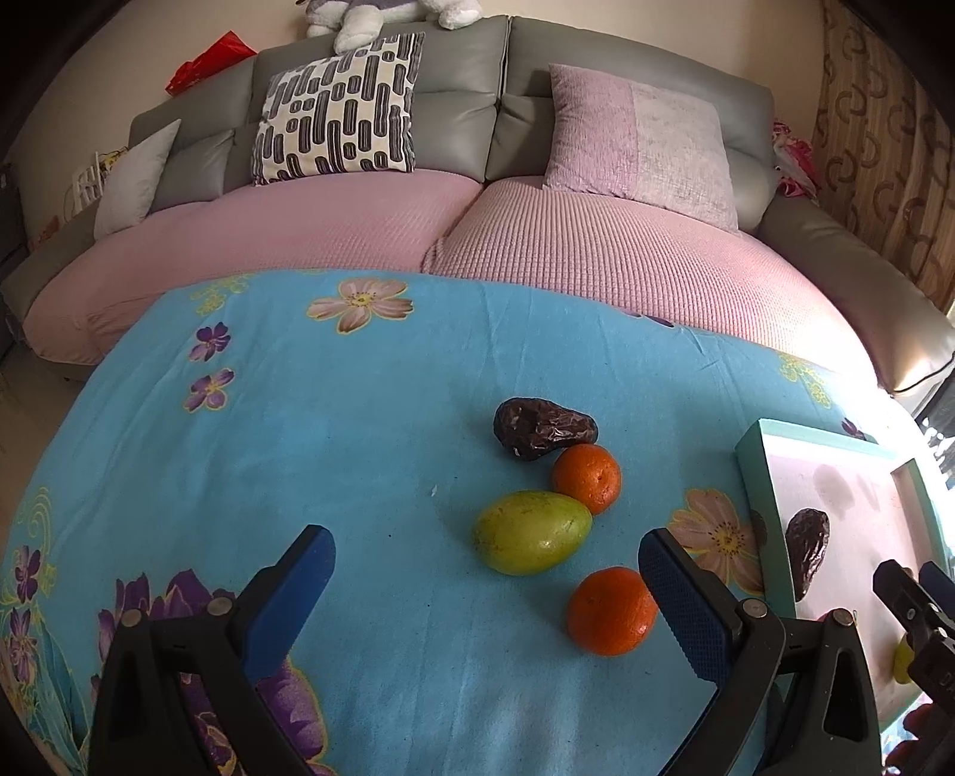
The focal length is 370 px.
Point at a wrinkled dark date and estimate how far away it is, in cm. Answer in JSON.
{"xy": [529, 427], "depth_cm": 18.0}
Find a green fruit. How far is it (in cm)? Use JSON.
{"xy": [529, 532], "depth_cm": 14.4}
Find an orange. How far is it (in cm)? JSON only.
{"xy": [612, 612], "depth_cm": 12.2}
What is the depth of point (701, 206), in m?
0.519
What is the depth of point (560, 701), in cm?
11.9
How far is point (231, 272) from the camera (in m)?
0.361
